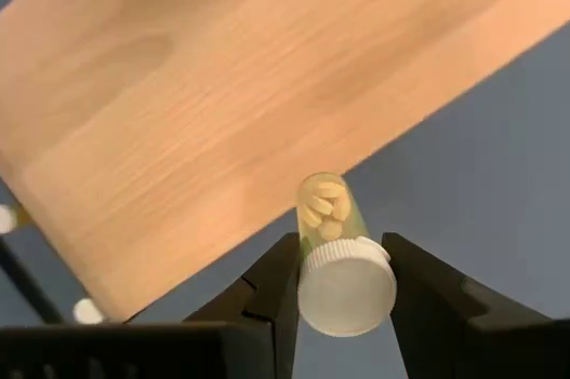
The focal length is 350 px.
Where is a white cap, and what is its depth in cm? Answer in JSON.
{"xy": [346, 293], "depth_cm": 8.7}
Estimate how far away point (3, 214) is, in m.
0.314
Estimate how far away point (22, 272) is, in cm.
38.5
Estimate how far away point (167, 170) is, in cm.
21.9
